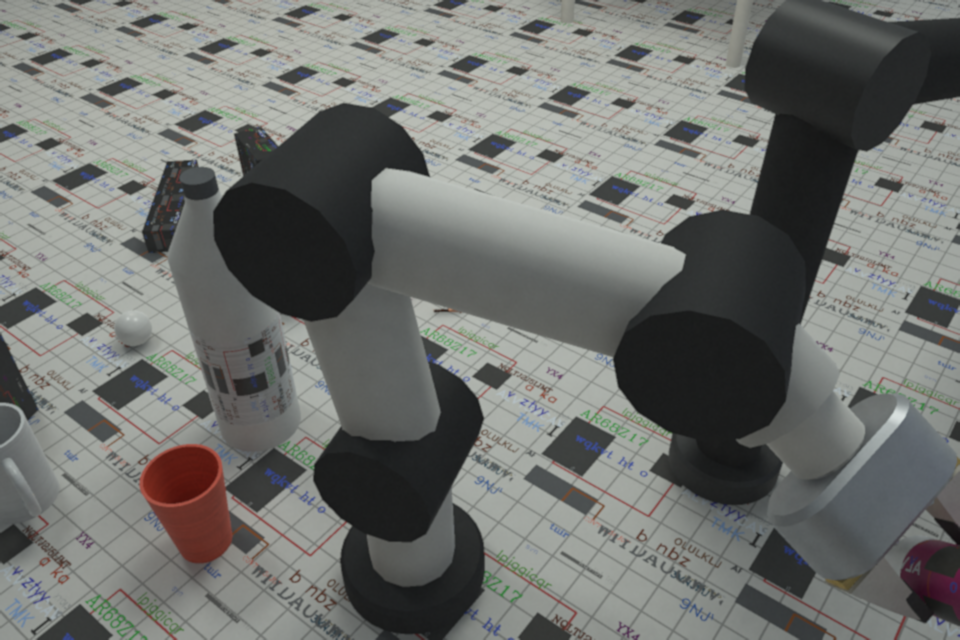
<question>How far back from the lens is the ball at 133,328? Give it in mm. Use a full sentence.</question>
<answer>The camera sees the ball at 133,328 at a depth of 1012 millimetres.</answer>
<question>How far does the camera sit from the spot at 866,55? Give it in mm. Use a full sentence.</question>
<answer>Looking through the camera, the spot at 866,55 is about 564 millimetres away.</answer>
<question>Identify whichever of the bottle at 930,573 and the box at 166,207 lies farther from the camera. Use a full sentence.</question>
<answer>Seen from the camera, of the bottle at 930,573 and the box at 166,207 the further one is the box.</answer>
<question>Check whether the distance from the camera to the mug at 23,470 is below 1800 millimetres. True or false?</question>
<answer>true</answer>
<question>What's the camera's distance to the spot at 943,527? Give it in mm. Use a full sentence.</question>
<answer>The estimated depth of the spot at 943,527 from the camera is 554 millimetres.</answer>
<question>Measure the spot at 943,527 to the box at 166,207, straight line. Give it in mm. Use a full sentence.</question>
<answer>From the spot at 943,527 to the box at 166,207 it is 1035 millimetres.</answer>
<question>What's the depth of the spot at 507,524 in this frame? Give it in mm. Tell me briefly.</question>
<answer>The depth at the spot at 507,524 is 833 millimetres.</answer>
